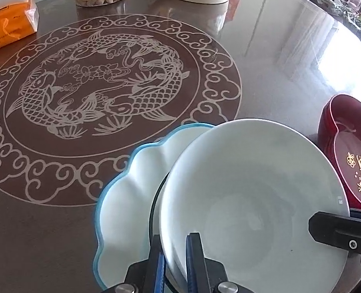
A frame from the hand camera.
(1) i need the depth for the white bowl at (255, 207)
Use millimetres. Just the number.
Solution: 154
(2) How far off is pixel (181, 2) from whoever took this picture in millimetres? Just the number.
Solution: 428
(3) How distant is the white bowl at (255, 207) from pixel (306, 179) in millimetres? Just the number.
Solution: 40
